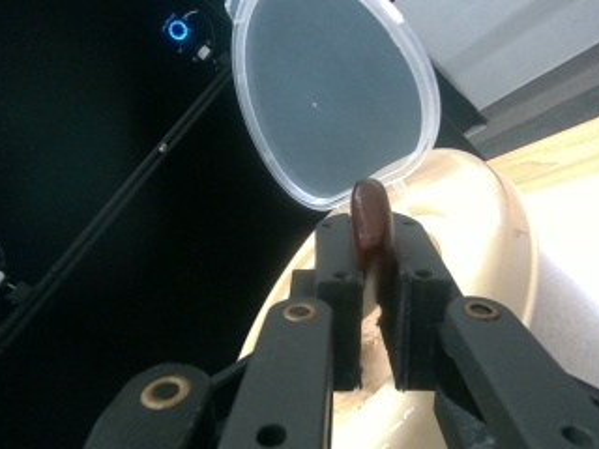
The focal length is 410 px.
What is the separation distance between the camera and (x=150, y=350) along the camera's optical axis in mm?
1136

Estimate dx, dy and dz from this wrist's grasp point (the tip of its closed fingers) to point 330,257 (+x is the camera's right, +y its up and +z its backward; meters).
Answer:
(-0.010, -0.001, 0.023)

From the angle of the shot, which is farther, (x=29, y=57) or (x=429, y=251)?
(x=29, y=57)

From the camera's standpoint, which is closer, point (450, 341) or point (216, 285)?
point (450, 341)

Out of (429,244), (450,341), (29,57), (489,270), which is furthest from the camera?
(29,57)

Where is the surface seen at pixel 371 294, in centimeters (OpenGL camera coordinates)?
(1.7, -1.6, -9.2)

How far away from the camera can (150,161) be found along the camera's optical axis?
3.956 ft

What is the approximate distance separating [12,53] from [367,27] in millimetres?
1245

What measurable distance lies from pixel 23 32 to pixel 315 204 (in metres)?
1.20

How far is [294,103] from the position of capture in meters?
0.25

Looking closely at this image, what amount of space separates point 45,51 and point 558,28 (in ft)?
5.51

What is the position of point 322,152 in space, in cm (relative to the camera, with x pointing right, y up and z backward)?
(1.5, 4.5, -25.6)

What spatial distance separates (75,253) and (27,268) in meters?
0.11

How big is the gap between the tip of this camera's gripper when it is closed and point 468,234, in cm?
6.5

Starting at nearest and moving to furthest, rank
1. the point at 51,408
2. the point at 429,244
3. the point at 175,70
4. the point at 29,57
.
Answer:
the point at 429,244 < the point at 51,408 < the point at 29,57 < the point at 175,70

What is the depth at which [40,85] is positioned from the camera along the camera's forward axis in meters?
1.11

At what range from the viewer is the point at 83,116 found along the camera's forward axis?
3.761ft

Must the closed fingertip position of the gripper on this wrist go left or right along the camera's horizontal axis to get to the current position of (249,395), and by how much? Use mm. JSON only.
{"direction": "left", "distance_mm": 23}

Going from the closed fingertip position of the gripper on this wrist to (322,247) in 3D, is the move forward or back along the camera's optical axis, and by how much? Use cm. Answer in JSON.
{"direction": "back", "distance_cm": 1.8}

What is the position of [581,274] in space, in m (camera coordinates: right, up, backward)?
(0.196, -0.035, -0.268)

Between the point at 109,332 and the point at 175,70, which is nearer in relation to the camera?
the point at 109,332

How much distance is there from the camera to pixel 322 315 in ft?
0.23

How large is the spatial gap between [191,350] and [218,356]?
0.255 ft

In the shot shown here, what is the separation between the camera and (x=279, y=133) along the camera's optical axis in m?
0.28

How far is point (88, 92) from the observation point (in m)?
1.16

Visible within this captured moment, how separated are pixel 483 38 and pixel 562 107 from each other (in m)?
0.41

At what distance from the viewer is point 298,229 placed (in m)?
1.38
